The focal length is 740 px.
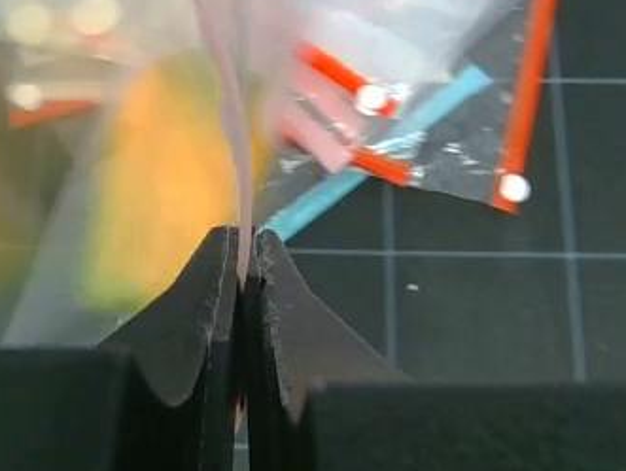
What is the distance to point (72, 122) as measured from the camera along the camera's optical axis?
1.443 ft

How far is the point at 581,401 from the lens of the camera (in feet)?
0.12

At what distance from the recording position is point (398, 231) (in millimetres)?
437

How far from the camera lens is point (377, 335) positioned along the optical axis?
426mm

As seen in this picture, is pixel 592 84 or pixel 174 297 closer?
pixel 174 297

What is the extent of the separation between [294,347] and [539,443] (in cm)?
5.5

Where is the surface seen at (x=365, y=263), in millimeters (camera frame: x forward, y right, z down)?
(433, 29, 15)

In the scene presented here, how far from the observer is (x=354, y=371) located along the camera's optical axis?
0.08 m

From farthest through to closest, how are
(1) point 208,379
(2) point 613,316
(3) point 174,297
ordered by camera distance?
(2) point 613,316 > (3) point 174,297 > (1) point 208,379

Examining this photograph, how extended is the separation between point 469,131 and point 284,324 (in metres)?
0.37

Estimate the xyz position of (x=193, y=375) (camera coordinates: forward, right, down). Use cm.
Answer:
(7.7, -1.2, 1.4)

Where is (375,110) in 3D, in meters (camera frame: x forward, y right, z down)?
(0.416, 0.035, -0.071)

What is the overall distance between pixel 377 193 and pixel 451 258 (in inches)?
2.19

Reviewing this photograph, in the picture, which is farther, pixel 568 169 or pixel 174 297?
pixel 568 169

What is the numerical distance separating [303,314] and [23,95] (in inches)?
15.77

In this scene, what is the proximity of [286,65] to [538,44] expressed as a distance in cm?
15.4

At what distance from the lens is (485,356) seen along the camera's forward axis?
1.400 ft

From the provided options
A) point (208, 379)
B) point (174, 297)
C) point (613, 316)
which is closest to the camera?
point (208, 379)

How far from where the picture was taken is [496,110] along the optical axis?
1.461 ft

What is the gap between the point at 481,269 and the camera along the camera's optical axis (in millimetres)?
434

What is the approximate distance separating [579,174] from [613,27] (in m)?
0.10

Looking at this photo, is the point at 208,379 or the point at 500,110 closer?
the point at 208,379

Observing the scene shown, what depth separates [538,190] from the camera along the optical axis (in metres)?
0.44
